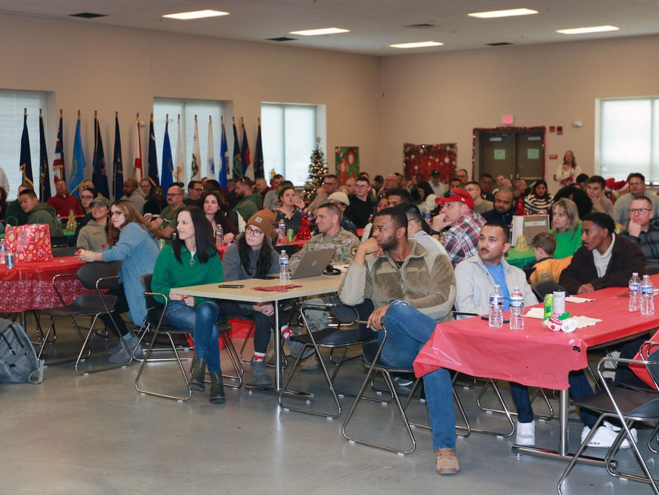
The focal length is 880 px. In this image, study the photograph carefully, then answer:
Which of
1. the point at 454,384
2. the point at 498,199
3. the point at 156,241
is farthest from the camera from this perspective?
the point at 498,199

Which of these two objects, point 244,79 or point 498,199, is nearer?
point 498,199

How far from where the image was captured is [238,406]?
5558 mm

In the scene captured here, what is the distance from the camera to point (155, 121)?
1529 centimetres

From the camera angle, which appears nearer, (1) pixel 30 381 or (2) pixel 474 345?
(2) pixel 474 345

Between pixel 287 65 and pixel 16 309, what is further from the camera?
pixel 287 65

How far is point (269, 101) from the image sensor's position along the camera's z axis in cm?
1695

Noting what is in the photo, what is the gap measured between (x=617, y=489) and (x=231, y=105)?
13.2 m

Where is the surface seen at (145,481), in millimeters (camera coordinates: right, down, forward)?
(-891, 1132, 4253)

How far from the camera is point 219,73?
16.0 m

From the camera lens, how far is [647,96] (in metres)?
16.6

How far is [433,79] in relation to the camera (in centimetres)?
1875

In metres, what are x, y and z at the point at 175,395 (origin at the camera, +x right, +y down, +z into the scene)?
(-1.03, 0.99, 5.84)

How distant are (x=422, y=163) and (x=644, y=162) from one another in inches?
179

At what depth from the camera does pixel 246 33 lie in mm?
15184

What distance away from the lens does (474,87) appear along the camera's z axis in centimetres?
1826

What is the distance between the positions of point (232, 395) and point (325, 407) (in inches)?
26.9

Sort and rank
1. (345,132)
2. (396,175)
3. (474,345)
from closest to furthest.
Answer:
1. (474,345)
2. (396,175)
3. (345,132)

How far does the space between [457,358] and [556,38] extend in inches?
542

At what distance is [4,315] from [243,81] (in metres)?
9.18

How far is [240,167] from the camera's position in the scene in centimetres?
1646

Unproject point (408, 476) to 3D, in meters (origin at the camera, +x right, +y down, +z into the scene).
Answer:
(0.38, 1.11, 4.26)

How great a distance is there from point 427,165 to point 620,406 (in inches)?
607
